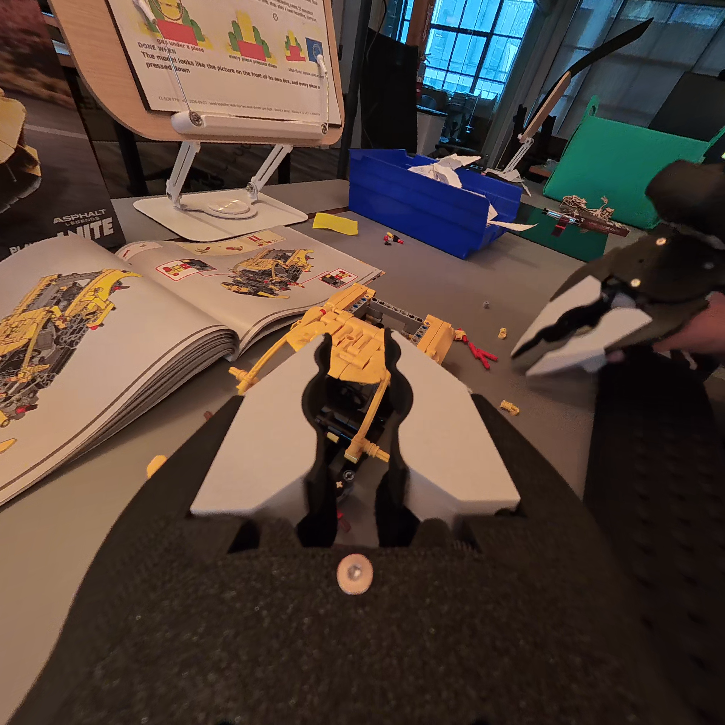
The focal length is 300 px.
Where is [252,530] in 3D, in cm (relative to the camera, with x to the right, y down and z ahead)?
(-2.2, 3.4, 6.2)

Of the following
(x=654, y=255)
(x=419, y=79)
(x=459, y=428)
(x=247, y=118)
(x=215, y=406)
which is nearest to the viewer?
(x=459, y=428)

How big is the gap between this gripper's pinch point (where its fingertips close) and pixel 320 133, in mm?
420

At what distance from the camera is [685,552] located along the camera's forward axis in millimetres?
188

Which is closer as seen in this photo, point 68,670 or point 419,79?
point 68,670

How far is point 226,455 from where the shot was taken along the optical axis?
7.4 centimetres

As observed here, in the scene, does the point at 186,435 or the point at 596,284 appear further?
the point at 596,284

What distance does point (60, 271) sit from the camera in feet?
0.799

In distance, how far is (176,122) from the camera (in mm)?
308

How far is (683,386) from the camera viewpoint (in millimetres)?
328

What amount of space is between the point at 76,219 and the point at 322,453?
0.402 meters

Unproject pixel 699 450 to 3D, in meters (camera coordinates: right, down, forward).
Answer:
(0.285, 0.075, 0.258)

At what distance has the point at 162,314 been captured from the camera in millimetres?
226

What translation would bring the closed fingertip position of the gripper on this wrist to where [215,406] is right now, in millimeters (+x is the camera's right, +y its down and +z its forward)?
(-109, 47, 73)

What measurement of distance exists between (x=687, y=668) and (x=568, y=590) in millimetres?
186

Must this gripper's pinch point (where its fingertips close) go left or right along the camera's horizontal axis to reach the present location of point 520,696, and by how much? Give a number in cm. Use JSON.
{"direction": "right", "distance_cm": 2.0}

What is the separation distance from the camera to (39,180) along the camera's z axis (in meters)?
0.275

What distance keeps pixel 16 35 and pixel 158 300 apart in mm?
229

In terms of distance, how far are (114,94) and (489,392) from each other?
0.439 metres

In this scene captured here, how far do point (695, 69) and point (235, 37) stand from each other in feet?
26.610

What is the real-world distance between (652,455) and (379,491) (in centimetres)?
22.7

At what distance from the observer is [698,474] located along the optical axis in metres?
0.238

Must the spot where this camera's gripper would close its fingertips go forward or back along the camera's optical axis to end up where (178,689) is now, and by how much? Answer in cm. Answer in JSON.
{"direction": "back", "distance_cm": 11.4}

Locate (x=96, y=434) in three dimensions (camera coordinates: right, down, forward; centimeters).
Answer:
(-16.0, 4.3, 18.3)

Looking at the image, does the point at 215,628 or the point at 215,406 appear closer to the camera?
the point at 215,628

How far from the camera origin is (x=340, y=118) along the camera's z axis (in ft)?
1.536

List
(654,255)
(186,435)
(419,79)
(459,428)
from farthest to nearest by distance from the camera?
(419,79)
(654,255)
(186,435)
(459,428)
